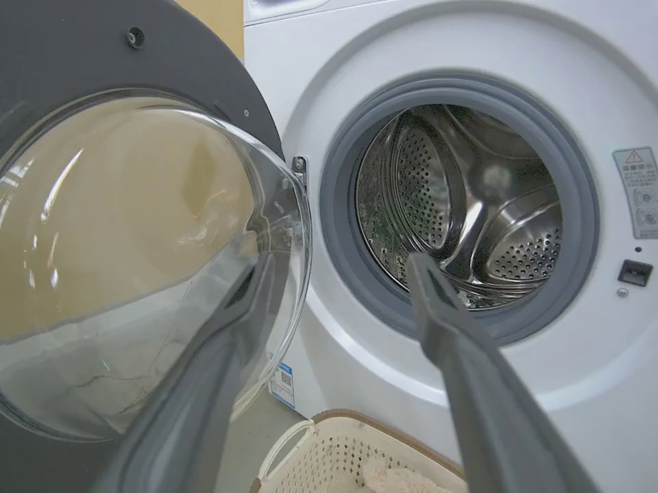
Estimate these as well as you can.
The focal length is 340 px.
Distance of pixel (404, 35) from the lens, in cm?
36.4 cm

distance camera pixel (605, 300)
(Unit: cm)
31.6 cm

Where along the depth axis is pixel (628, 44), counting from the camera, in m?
0.245 m

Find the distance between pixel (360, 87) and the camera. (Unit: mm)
415 mm

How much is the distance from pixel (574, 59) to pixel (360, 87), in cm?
22.4 cm

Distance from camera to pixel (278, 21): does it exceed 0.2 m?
yes

